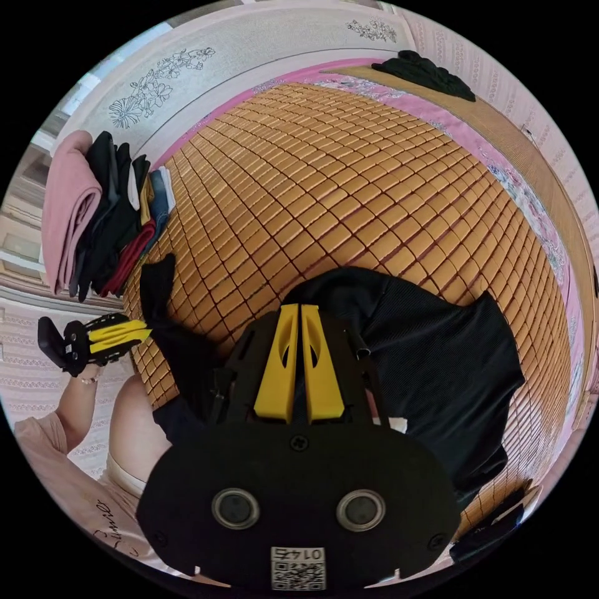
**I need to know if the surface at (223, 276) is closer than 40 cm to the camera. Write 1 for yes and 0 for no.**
1

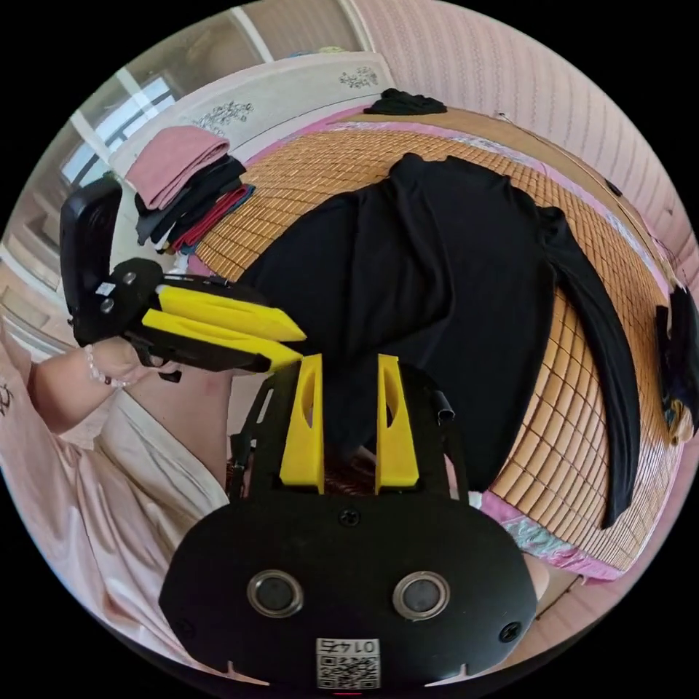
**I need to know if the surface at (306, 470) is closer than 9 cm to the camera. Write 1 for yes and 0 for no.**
1

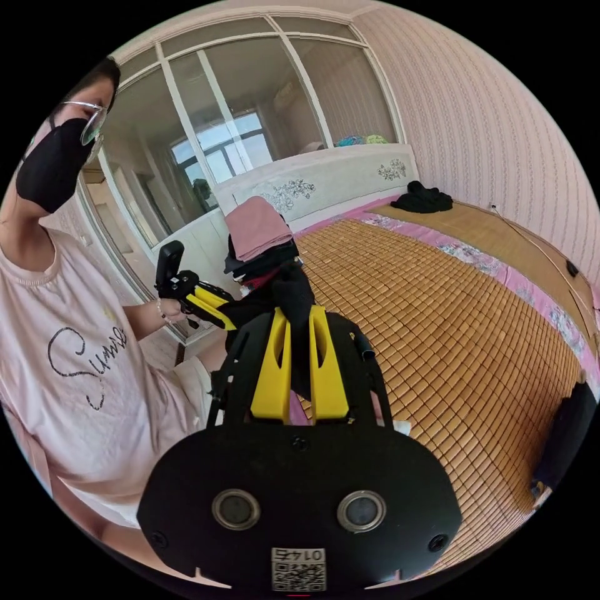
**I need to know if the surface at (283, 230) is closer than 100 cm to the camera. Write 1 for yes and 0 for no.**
1

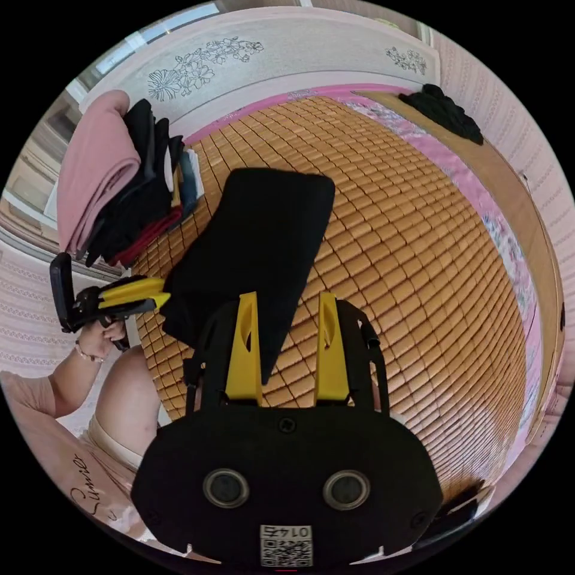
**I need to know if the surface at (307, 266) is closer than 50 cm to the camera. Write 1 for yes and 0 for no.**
1

